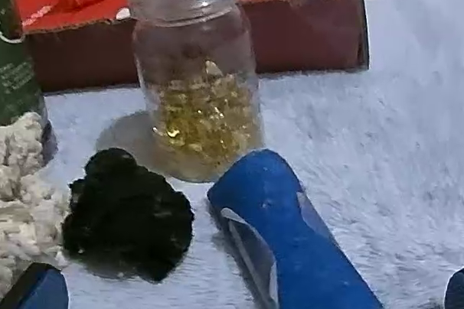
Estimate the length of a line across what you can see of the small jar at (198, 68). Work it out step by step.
True span ~ 4.1 cm
Opposite edges: (139, 78), (254, 59)
Apparent span = sqrt((254 - 139)**2 + (78 - 59)**2) = 117 px
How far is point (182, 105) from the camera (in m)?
0.164
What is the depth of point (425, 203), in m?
0.151
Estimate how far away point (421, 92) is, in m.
0.214
